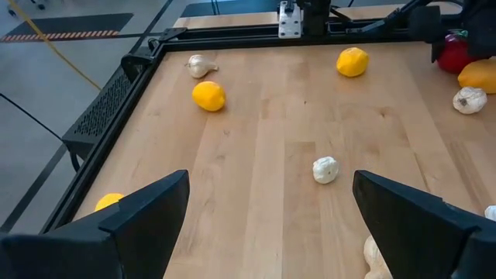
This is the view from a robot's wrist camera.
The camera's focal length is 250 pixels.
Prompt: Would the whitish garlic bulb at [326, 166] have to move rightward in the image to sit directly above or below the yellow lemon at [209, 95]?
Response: no

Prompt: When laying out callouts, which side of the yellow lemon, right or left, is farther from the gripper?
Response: left

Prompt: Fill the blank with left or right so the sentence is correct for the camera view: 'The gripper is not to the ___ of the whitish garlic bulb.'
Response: right

